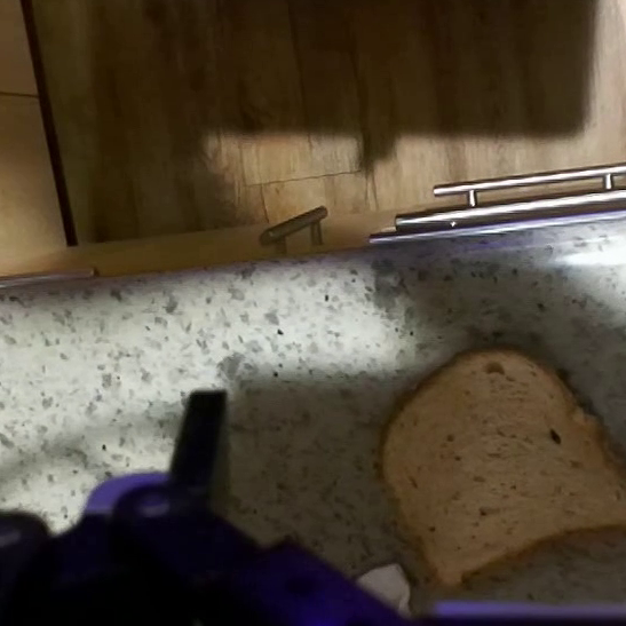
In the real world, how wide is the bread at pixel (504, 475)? 9.2 centimeters, roughly.
